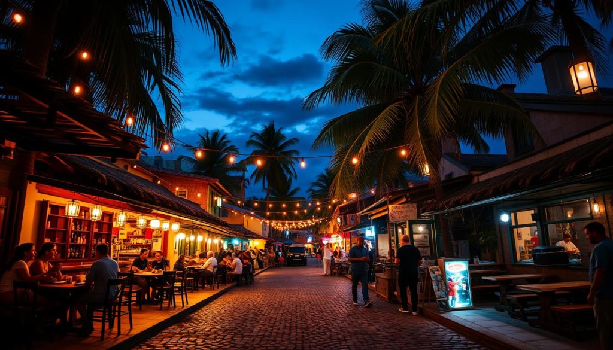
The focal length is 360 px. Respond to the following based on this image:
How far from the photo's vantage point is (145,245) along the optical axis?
56.8 ft

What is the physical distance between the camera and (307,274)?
25.6m

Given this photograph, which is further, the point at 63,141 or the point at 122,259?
the point at 122,259

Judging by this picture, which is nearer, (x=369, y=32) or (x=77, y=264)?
(x=77, y=264)

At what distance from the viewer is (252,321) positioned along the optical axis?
8.73m

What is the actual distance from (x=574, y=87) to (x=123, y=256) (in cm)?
1660

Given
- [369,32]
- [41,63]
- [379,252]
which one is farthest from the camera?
[379,252]

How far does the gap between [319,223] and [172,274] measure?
1760 inches

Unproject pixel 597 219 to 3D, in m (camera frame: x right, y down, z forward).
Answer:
(7.24, 1.10, 8.91)

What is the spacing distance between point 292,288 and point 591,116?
12.9 meters

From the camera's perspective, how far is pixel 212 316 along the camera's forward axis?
953 centimetres

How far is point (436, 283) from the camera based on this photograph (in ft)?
29.5

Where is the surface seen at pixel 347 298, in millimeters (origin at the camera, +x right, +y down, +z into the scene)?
(1457, 4381, 12742)

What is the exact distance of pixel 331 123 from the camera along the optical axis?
14570 mm

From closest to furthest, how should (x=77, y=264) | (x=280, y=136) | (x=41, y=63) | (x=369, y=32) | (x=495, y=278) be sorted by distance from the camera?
(x=41, y=63)
(x=495, y=278)
(x=77, y=264)
(x=369, y=32)
(x=280, y=136)

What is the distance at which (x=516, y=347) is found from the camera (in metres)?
5.54

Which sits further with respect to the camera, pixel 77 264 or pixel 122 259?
pixel 122 259

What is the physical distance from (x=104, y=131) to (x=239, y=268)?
1295 cm

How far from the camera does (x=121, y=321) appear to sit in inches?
316

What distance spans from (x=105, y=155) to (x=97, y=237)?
23.9ft

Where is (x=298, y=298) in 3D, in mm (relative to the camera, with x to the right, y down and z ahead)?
(-288, 4415, 12781)

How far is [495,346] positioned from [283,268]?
31.3m

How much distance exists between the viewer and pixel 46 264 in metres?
7.32
